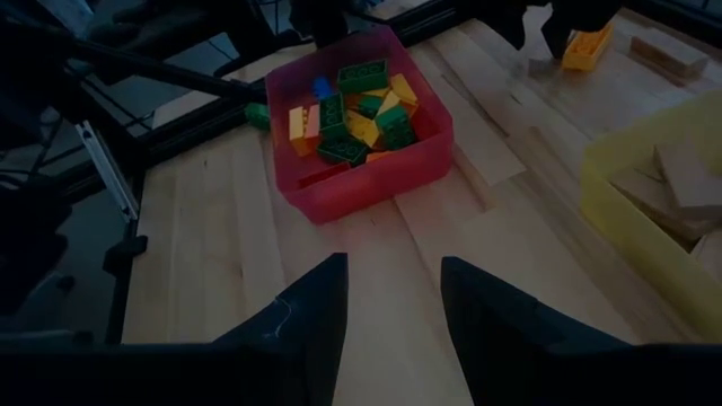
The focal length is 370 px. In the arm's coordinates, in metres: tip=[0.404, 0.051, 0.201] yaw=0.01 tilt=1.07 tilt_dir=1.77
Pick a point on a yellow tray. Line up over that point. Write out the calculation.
Yellow tray: pixel (670, 270)
Going straight down, the gripper lands at: (473, 402)
Error right in the image ~ 0.146 m
Error up in the image ~ 0.066 m
Image right, in the arm's axes = (cos(yaw), sin(yaw)) = (cos(0.01), sin(0.01)) = (1.000, 0.010)
Image up, in the arm's axes = (-sin(yaw), cos(yaw)) = (-0.010, 1.000)
Move = error right * image right + error up * image up = 0.146 * (1.000, 0.010) + 0.066 * (-0.010, 1.000) = (0.145, 0.067) m
Goal = tip + move = (0.404, 0.051) + (0.145, 0.067) = (0.549, 0.118) m
Distance to move = sqrt(0.145**2 + 0.067**2) = 0.160 m
Lined up before the move (within 0.02 m)? 0.160 >= 0.02, so no
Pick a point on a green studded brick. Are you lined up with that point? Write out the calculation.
Green studded brick: pixel (364, 77)
Going straight down, the gripper lands at: (473, 402)
Error right in the image ~ -0.063 m
Error up in the image ~ 0.361 m
Image right, in the arm's axes = (cos(yaw), sin(yaw)) = (cos(0.01), sin(0.01)) = (1.000, 0.010)
Image up, in the arm's axes = (-sin(yaw), cos(yaw)) = (-0.010, 1.000)
Move = error right * image right + error up * image up = -0.063 * (1.000, 0.010) + 0.361 * (-0.010, 1.000) = (-0.067, 0.360) m
Goal = tip + move = (0.404, 0.051) + (-0.067, 0.360) = (0.337, 0.411) m
Distance to move = sqrt((-0.067)**2 + 0.360**2) = 0.366 m
Lined up (within 0.02 m)? 0.366 >= 0.02, so no
